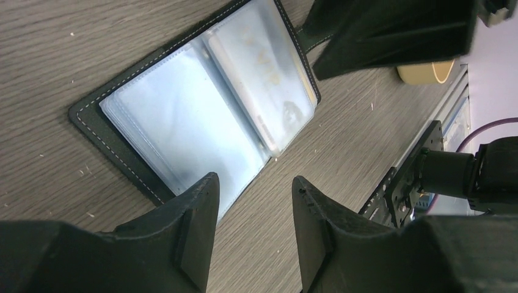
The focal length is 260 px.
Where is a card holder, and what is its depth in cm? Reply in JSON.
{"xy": [171, 119], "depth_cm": 14.1}
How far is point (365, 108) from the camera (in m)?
0.29
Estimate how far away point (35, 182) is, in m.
0.11
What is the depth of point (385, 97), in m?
0.32
